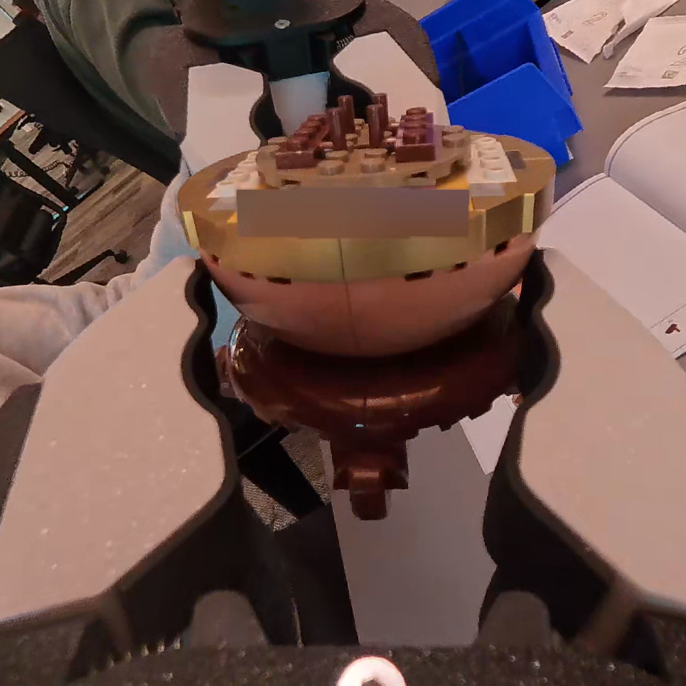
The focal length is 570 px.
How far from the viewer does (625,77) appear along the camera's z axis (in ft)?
1.564

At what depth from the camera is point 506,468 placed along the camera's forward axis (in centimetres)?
7.5

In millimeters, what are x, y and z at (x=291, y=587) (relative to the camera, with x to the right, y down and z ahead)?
(-36, 177, 436)

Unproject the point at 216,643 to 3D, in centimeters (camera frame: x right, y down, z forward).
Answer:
(-1.2, 2.9, 5.9)

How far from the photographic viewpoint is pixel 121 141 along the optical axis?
3.282 feet

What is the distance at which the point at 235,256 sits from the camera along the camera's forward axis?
105 millimetres

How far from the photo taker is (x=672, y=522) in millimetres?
67

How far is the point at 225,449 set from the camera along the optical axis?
7.9 centimetres

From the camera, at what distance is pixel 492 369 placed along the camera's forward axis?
115 mm

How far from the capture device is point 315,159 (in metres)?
0.114

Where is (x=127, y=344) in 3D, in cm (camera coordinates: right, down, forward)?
(-3.6, 0.0, 9.8)

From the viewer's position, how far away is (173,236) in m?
0.353
